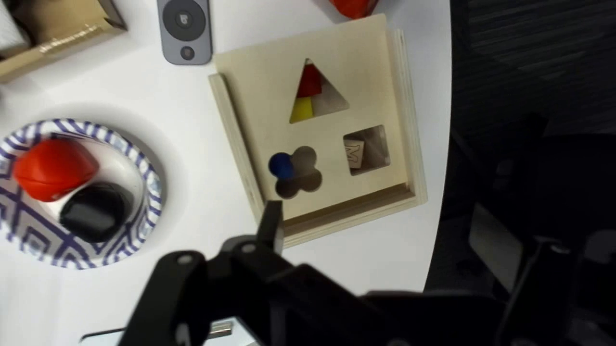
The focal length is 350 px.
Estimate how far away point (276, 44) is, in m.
0.24
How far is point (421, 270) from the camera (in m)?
0.49
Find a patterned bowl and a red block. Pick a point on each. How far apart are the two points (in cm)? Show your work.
Patterned bowl: at (32, 231), depth ~ 34.5 cm
Red block: at (309, 89), depth ~ 30.1 cm
Difference across the image ~ 29.8 cm
Depth difference = 34.5 - 30.1 = 4.4 cm
Straight-line distance = sqrt(difference across the image**2 + depth difference**2) = sqrt(29.8**2 + 4.4**2) = 30.1 cm
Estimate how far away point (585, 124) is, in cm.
136.6
